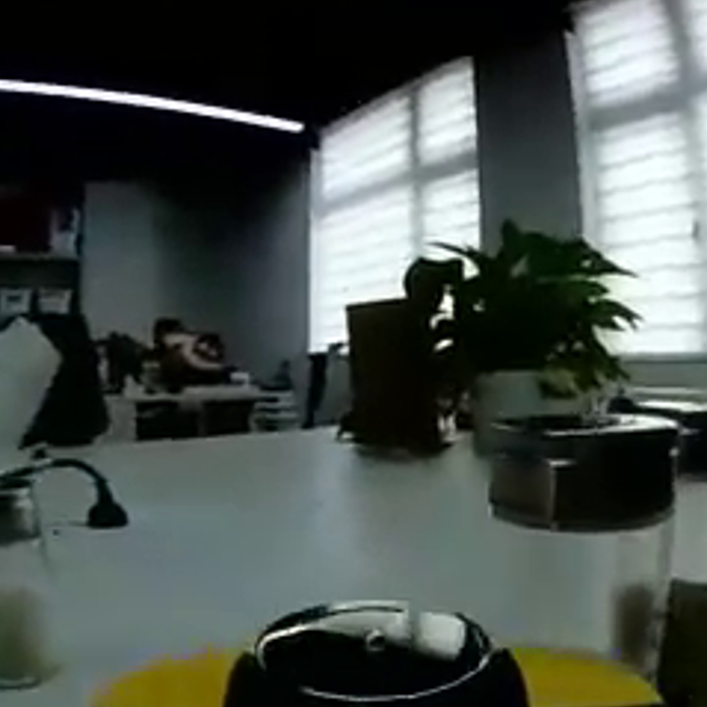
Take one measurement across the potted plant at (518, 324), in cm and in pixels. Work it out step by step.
Actual span ≈ 28.4 cm
Edge pixels: (437, 355), (606, 293)
Span in pixels = √((606 − 437)² + (355 − 293)²) = 180 px
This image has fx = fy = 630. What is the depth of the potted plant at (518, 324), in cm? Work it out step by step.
Distance = focal length × actual span ÷ span in pixels = 630 × 28.4 ÷ 180 = 99.4 cm
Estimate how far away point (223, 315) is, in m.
5.448
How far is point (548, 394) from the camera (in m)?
0.912
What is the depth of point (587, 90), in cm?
266.8
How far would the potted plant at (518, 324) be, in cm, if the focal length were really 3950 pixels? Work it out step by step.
Distance = focal length × actual span ÷ span in pixels = 3950 × 28.4 ÷ 180 = 623.2 cm
